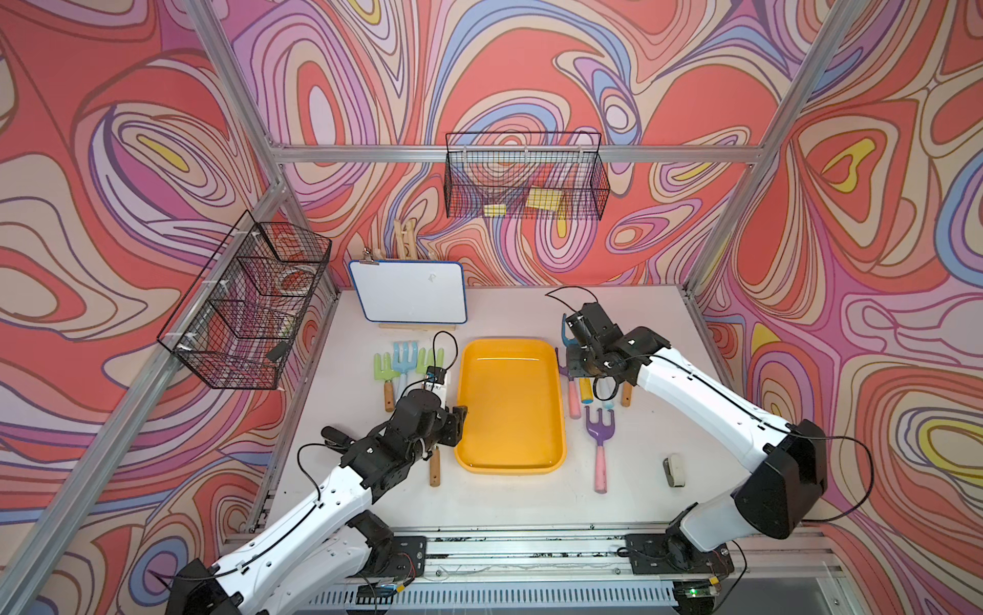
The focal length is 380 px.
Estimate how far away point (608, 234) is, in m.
1.12
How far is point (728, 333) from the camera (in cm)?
107.7
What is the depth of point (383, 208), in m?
1.05
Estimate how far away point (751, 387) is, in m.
0.99
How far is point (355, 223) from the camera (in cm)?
108.2
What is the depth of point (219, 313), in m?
0.71
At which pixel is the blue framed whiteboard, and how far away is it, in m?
(429, 292), 0.994 m
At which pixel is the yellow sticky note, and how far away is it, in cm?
(540, 198), 91.0 cm
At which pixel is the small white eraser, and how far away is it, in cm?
(675, 472), 82.7 cm
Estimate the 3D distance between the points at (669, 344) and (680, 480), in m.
0.43
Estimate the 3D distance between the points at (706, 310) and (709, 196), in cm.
36.7
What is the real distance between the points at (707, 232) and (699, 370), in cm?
76.8
